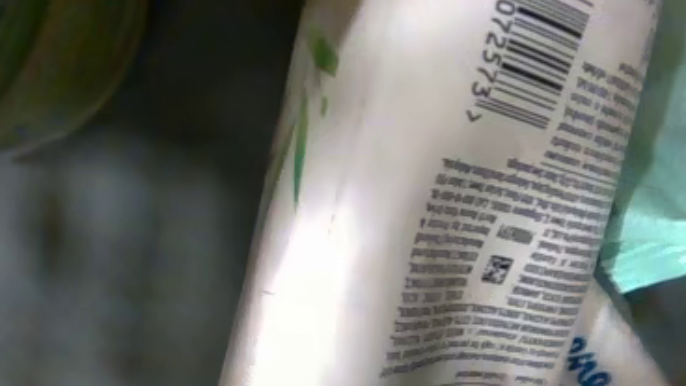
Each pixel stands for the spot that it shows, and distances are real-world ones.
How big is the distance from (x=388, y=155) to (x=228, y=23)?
62mm

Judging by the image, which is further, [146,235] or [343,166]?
[146,235]

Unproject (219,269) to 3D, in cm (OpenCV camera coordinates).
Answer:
(-2.5, 1.6, 12.3)

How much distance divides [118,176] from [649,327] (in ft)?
0.389

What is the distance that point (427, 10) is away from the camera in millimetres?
68

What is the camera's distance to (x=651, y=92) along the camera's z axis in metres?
0.091

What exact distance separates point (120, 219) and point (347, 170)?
68 mm

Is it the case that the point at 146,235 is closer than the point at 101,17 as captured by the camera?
No

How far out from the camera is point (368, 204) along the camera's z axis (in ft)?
0.229

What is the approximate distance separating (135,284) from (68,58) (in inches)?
2.16

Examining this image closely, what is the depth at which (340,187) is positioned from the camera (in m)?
0.070

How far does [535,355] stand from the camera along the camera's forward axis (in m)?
0.085

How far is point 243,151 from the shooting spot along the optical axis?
121mm

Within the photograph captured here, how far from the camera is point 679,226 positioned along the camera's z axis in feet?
0.303

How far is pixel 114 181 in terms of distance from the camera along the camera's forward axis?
119 millimetres

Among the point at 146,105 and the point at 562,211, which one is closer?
the point at 562,211

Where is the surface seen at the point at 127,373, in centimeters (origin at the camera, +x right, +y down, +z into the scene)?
(-4.5, 3.8, 12.4)

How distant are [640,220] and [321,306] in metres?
0.055

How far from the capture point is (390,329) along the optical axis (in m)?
0.073

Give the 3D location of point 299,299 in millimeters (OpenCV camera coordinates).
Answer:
(-5, 12, 70)
